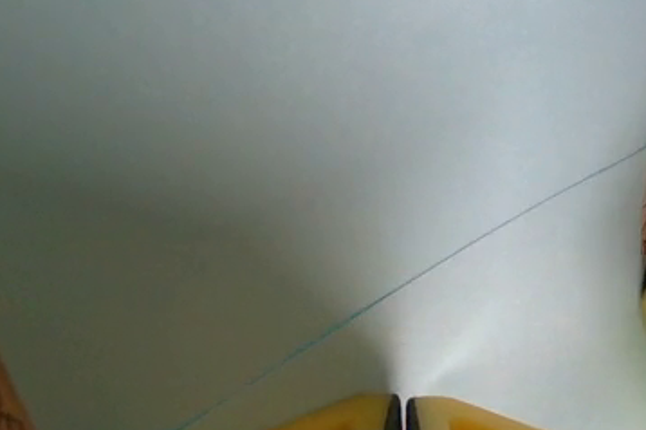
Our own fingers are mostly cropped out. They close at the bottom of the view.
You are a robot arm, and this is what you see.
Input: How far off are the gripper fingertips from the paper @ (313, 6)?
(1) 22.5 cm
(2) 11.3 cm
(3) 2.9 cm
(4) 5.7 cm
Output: 4
